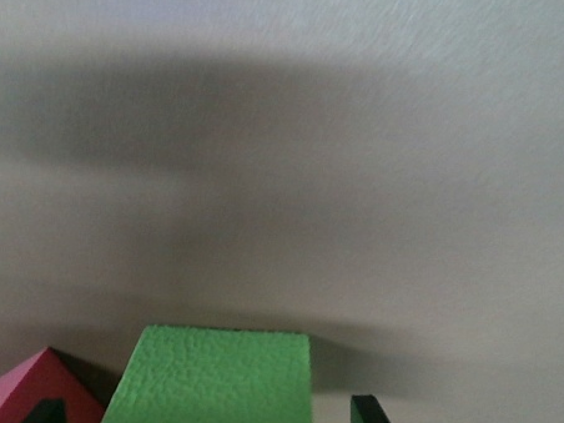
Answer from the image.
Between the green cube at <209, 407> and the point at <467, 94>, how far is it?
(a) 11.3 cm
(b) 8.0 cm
a
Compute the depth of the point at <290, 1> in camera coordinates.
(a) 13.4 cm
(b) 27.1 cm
a
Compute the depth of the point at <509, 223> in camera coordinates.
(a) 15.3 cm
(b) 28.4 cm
a
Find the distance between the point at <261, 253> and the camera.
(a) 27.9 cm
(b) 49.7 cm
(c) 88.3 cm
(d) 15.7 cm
d
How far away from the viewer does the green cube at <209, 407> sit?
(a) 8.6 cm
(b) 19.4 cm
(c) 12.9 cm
c
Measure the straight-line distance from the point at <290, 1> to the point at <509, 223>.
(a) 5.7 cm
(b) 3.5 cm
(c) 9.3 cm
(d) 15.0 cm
c
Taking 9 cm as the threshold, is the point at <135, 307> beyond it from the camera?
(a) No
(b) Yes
b
